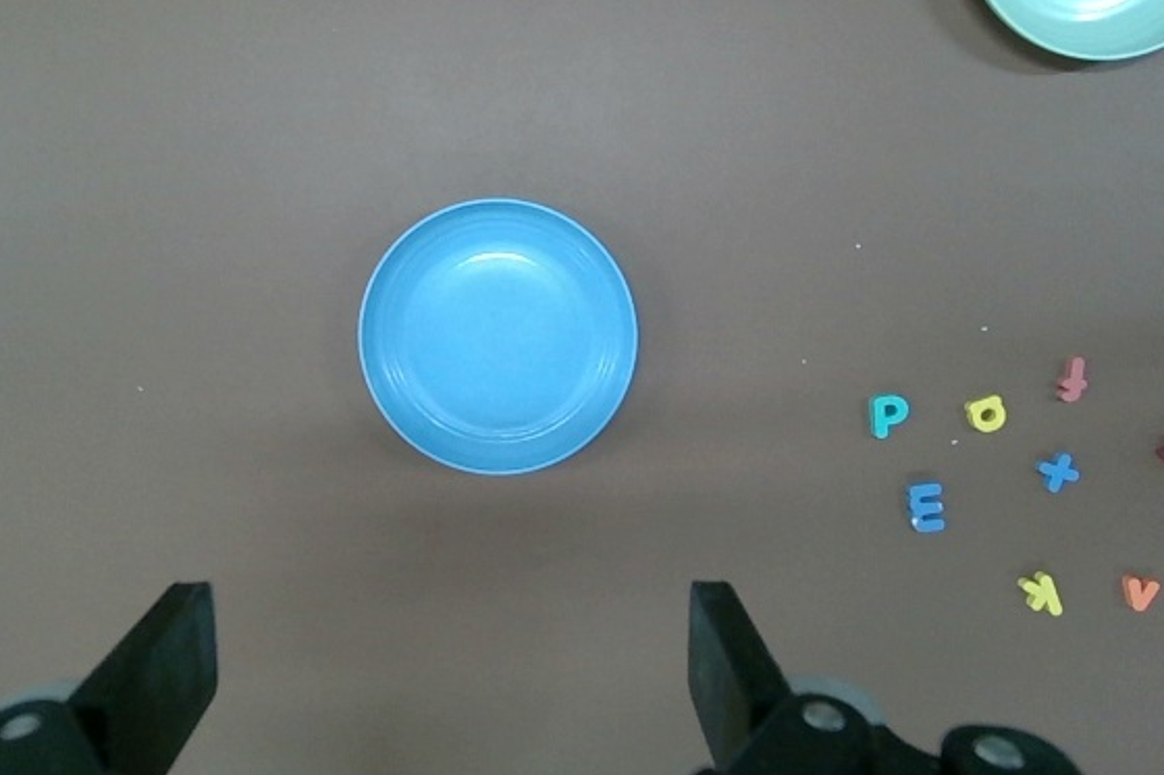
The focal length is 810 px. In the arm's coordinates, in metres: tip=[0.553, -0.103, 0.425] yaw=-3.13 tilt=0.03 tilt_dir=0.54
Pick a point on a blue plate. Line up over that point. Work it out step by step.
Blue plate: pixel (495, 333)
Where the gripper would land: (506, 321)
Gap right in the picture ≈ -0.008 m
Gap up in the picture ≈ -0.009 m
Picture right, in the arm's axes = (cos(yaw), sin(yaw)) = (cos(-3.13), sin(-3.13)) = (-1.000, -0.012)
Picture up, in the arm's axes = (-sin(yaw), cos(yaw)) = (0.012, -1.000)
Move = gap right · picture right + gap up · picture up = -0.008 · (-1.000, -0.012) + (-0.009) · (0.012, -1.000) = (0.008, 0.009) m
Goal = tip + move = (0.553, -0.103) + (0.008, 0.009) = (0.561, -0.094) m
Distance to move = √(0.008² + 0.009²) = 0.012 m
Lined up to begin with (within 0.02 m)? 0.012 < 0.02, so yes
